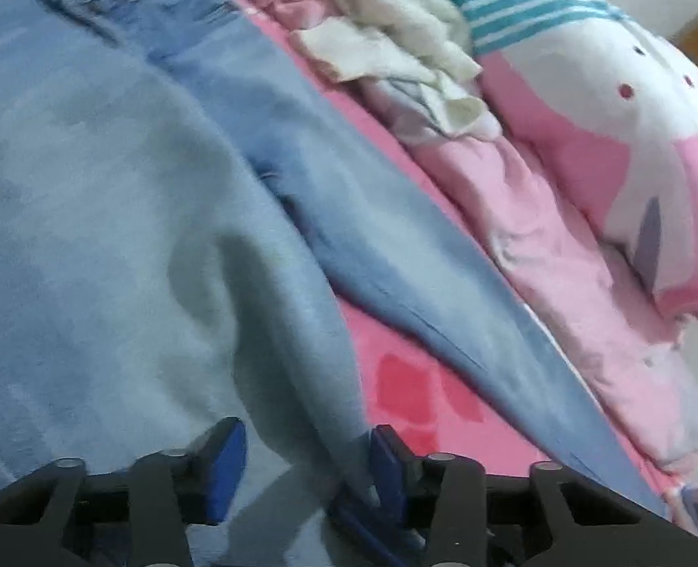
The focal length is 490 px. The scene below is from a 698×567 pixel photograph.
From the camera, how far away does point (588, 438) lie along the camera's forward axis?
432mm

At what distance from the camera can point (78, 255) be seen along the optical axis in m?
0.13

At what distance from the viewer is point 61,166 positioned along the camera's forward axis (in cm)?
13.9

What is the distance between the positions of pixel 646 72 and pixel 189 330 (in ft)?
2.19

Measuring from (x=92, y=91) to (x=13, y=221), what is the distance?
75 millimetres

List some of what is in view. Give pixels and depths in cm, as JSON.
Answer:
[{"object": "pink quilt", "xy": [566, 230], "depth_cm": 61.2}, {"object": "white knit", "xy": [389, 21], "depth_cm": 48.1}]

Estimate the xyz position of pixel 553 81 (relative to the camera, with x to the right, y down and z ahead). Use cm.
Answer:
(27.3, -26.8, 57.1)

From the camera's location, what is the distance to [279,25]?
0.47 m

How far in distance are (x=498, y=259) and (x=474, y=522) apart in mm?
434

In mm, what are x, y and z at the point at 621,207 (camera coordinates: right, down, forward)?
(387, -113, 613)

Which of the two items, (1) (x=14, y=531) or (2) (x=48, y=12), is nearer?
(1) (x=14, y=531)

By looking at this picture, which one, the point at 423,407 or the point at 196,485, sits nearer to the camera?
the point at 196,485

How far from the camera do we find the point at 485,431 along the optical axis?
29.5 cm

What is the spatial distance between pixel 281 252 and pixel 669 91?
0.64m

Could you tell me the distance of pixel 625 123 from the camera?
1.802ft

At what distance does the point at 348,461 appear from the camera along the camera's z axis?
15.6 centimetres

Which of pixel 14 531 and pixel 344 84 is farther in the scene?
pixel 344 84

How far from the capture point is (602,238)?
669 mm
